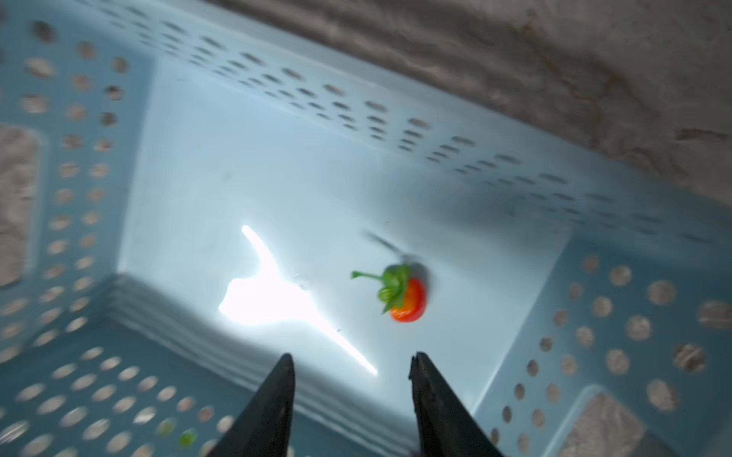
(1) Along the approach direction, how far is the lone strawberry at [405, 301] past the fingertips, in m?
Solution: 0.053
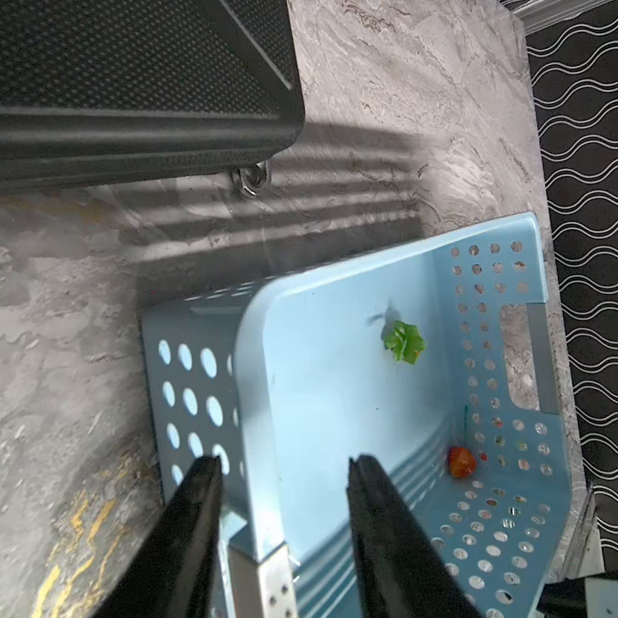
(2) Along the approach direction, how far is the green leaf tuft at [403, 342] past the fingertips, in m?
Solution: 0.185
